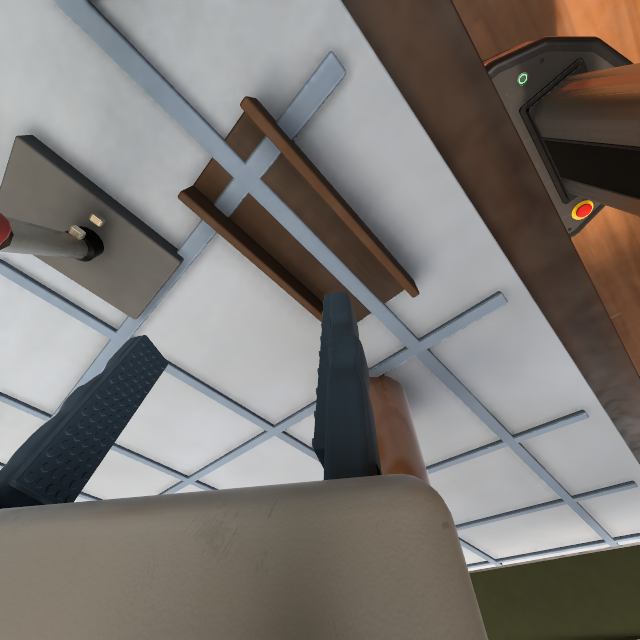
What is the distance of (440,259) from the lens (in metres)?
0.266

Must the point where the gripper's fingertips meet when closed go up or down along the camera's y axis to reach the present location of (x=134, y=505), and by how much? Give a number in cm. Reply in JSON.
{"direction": "down", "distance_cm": 4.2}

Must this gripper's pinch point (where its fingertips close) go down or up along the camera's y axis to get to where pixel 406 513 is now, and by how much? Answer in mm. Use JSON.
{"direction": "down", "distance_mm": 33}

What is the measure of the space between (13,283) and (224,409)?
0.278 m

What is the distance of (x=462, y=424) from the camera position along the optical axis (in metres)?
0.408

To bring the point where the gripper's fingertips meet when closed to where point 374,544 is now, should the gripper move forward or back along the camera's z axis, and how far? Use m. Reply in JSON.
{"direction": "back", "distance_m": 0.095}

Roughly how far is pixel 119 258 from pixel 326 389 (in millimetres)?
275

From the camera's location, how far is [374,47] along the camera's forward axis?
7.51 inches

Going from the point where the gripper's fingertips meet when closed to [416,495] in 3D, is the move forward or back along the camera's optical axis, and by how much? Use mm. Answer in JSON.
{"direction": "back", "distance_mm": 90}

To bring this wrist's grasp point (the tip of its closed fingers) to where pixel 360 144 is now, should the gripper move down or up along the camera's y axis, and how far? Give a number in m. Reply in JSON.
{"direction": "up", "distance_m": 0.130}

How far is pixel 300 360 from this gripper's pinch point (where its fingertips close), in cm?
22.2

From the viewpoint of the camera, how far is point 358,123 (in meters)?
0.209

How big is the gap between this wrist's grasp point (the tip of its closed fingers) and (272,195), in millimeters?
147

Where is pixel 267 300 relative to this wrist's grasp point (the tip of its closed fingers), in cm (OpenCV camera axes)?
(-6.0, -1.8, 16.6)

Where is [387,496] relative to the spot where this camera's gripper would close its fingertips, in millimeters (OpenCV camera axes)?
(7, 32, -90)

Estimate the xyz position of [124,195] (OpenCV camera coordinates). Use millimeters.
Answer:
(-170, -108, 247)

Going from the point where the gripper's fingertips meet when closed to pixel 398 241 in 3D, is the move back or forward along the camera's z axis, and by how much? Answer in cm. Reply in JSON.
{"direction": "forward", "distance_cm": 12.2}

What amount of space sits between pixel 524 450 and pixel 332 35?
539mm

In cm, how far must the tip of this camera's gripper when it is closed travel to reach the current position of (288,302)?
17.1

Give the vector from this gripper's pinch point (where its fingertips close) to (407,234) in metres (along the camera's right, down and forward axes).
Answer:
(0.074, -0.073, 0.117)
